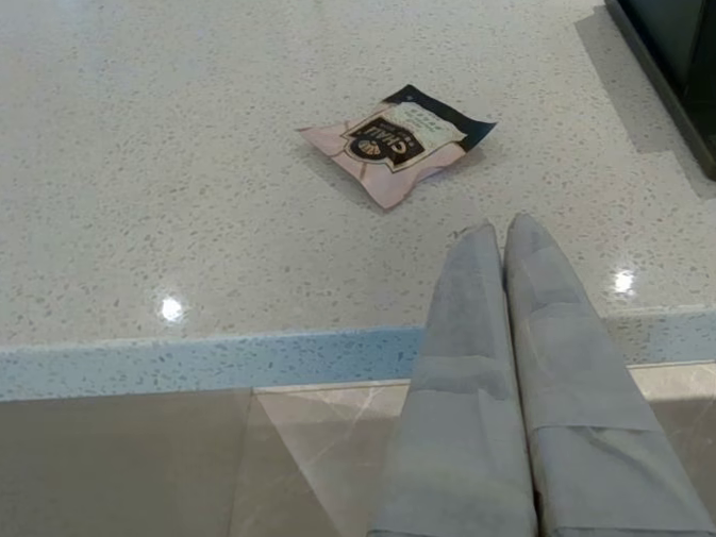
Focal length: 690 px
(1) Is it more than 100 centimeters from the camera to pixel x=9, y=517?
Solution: No.
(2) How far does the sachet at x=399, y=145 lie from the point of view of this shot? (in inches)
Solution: 15.3 inches.
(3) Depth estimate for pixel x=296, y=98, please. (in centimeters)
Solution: 45.5 centimeters.
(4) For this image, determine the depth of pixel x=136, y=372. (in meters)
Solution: 0.324 meters.
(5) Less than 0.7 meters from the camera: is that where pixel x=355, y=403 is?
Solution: No.
